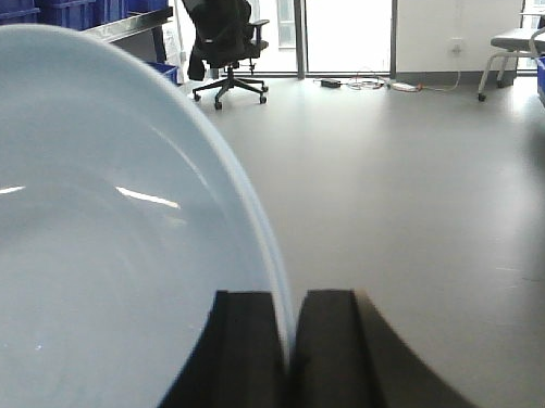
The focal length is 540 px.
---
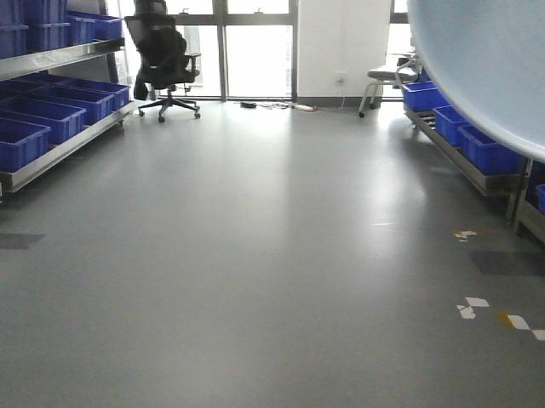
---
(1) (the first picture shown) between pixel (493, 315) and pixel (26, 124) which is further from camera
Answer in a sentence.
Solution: Comparing how far pixel (493, 315) and pixel (26, 124) are from the camera, the farther is pixel (493, 315).
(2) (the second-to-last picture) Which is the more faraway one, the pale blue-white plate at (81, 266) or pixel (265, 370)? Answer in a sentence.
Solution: Of the pale blue-white plate at (81, 266) and pixel (265, 370), the camera is farther from the pale blue-white plate at (81, 266).
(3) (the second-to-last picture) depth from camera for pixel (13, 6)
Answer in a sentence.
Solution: Relative to the camera, pixel (13, 6) sits at a depth of 221.9 cm.
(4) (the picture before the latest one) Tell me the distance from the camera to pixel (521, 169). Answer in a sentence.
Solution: The camera sees pixel (521, 169) at a depth of 268.2 cm.
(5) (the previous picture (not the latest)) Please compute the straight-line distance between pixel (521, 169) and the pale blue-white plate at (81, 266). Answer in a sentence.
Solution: A straight line from pixel (521, 169) to the pale blue-white plate at (81, 266) would be 284.3 cm long.
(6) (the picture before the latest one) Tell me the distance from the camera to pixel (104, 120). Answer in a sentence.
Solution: By my estimate, pixel (104, 120) is 16.2 cm from the camera.
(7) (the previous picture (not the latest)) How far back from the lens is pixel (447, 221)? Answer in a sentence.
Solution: Pixel (447, 221) lies at roughly 224.1 cm from the camera.
